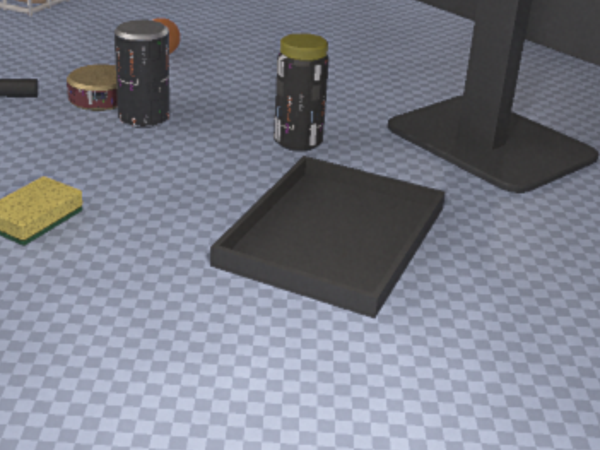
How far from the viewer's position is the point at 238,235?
0.86 metres

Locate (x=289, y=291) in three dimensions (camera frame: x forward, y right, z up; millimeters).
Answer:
(804, -10, -60)

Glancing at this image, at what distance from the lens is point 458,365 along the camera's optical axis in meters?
0.73

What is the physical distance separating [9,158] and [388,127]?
0.47m

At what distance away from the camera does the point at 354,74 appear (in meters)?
1.27

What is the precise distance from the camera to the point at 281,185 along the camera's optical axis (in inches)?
36.75

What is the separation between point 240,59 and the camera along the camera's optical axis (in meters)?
1.30

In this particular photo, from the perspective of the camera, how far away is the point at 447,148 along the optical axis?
3.462ft

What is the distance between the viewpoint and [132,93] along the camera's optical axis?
105.0 cm

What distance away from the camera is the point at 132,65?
3.381 ft

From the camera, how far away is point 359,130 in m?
1.11

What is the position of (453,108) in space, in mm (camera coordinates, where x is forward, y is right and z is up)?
(1157, 203, 154)

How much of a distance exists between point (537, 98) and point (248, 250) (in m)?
0.57

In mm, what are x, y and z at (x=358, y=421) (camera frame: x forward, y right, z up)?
(670, 43, -147)
